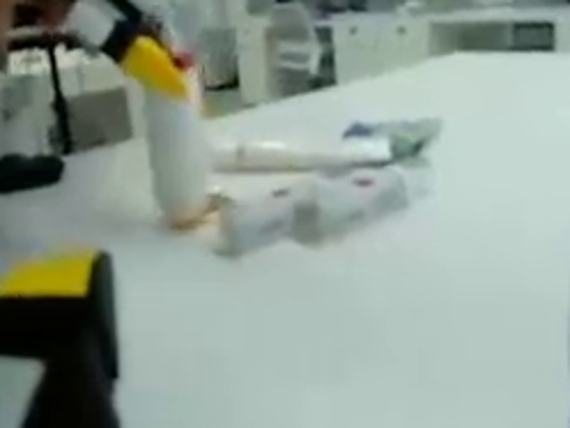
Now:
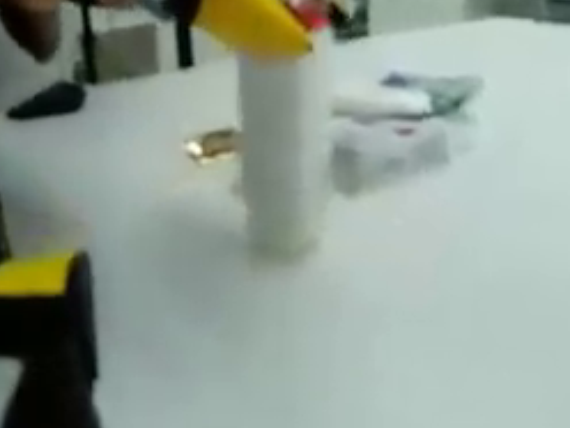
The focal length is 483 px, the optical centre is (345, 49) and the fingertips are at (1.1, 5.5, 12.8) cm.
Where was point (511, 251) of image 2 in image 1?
[470, 286]
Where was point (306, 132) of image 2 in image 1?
[273, 189]
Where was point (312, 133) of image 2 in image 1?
[278, 190]
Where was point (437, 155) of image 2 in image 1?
[397, 202]
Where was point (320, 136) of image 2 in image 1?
[286, 193]
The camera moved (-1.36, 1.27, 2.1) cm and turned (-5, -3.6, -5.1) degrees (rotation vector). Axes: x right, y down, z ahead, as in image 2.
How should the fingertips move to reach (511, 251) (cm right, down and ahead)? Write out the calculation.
Same point in image 1: (470, 286)
Lens distortion: too large to triangulate
Estimated depth ~ 23.3 cm
Right of the camera ~ 9.0 cm
Down from the camera ~ 10.9 cm
Offset = (right, down, depth) - fingertips = (9.0, 10.9, 23.3) - (1.1, 5.5, 12.8) = (7.9, 5.4, 10.5) cm
If I closed now, would that point be between the fingertips? no
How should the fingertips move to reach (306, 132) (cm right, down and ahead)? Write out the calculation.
Same point in image 1: (273, 189)
Lens distortion: too large to triangulate
Estimated depth ~ 23.4 cm
Right of the camera = (x - centre x) * depth / focal length = (306 - 345) * 23.4 / 483 = -1.9 cm
Down from the camera = (y - centre y) * depth / focal length = (132 - 49) * 23.4 / 483 = 4.0 cm
Offset = (right, down, depth) - fingertips = (-1.9, 4.0, 23.4) - (1.1, 5.5, 12.8) = (-3.0, -1.5, 10.6) cm
If I closed now, would that point be between the fingertips? no
